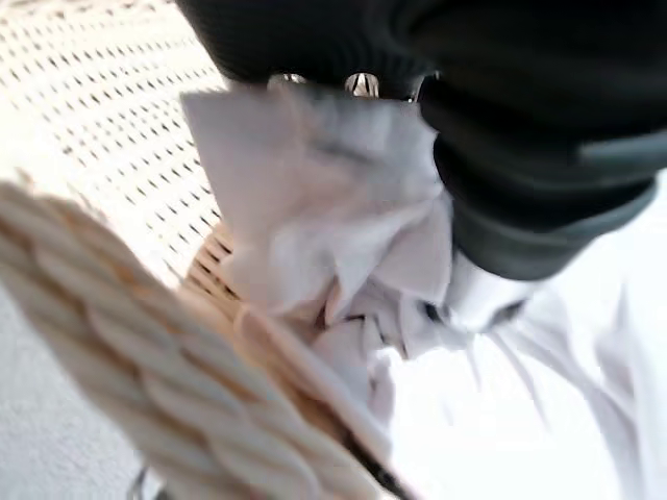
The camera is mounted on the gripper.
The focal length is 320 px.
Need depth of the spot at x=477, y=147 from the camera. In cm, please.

around 5.8 cm

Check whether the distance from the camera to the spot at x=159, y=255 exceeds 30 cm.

no

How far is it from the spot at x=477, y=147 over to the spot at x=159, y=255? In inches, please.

around 5.1 in

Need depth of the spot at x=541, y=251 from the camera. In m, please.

around 0.088 m

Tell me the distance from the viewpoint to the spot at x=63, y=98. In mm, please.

around 152 mm

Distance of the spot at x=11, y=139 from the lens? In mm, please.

around 134 mm

